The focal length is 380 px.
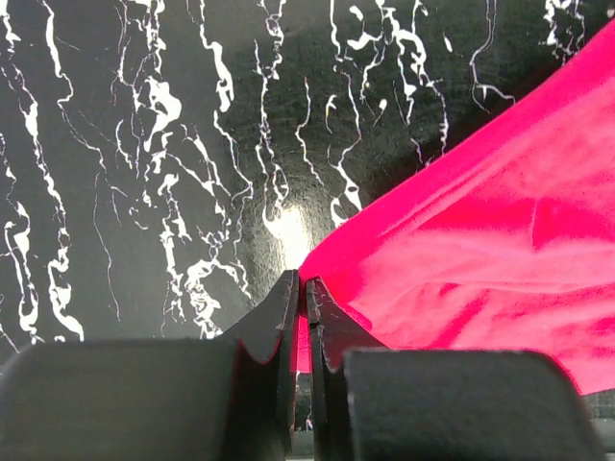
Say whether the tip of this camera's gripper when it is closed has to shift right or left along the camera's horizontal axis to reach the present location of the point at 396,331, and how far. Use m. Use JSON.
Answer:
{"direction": "right", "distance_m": 0.067}

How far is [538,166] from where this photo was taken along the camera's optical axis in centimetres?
24.7

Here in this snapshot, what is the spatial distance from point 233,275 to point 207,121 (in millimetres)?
126

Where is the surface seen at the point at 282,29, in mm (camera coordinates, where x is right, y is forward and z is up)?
(-19, 278, 153)

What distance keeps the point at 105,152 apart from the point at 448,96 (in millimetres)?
277

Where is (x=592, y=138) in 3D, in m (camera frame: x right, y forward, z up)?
(0.185, 0.241, 0.062)

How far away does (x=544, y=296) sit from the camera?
261mm

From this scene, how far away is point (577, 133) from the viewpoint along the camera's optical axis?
0.243 meters

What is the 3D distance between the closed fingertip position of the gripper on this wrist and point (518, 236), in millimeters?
166

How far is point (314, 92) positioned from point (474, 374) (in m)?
0.275

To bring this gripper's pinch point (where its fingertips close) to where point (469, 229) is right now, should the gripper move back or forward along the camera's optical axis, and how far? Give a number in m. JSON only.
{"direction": "forward", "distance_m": 0.092}

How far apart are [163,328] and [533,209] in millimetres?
304

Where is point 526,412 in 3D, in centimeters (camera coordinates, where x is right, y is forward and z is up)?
(1.8, 3.0, -1.5)

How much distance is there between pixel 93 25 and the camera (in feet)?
0.988

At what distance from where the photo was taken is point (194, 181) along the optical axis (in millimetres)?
305

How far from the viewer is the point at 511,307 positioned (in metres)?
0.266

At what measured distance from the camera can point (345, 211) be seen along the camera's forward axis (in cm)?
29.1

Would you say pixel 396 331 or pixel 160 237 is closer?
pixel 396 331

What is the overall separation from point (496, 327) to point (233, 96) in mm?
263

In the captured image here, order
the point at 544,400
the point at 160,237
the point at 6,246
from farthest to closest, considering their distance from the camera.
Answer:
the point at 6,246 → the point at 160,237 → the point at 544,400

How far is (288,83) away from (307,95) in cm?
1.7

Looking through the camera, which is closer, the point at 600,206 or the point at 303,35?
the point at 600,206

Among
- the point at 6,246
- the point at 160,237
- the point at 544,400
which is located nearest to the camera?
the point at 544,400

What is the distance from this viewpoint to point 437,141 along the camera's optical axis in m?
0.271

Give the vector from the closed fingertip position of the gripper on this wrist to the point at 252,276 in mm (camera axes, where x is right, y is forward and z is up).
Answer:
(-45, 159, -15)

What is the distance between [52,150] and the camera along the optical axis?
32.2 cm

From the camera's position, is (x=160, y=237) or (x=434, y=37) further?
(x=160, y=237)
